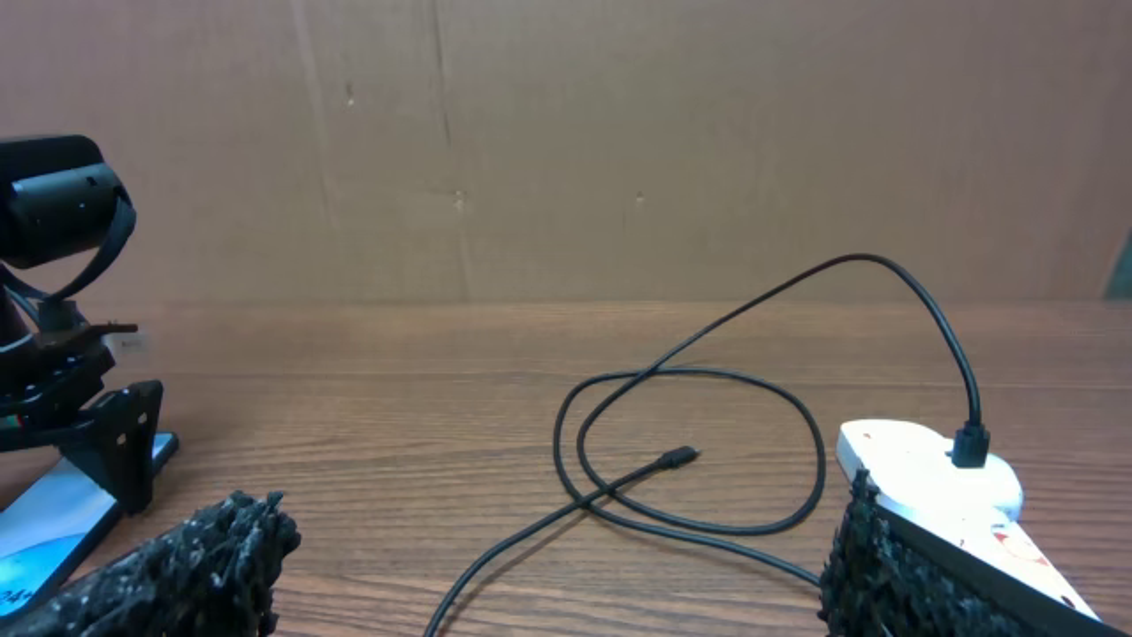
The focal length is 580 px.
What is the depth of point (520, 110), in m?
0.568
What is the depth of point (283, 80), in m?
0.581
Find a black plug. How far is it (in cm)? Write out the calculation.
Location: (973, 436)
Edge pixels: (970, 422), (970, 468)
Apparent size = 468 − 422 = 46 px
Physical size ≈ 2.4 cm
Depth = focal length × physical size ÷ apparent size = 580 × 2.4 ÷ 46 = 30.3 cm
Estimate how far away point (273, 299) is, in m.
0.686
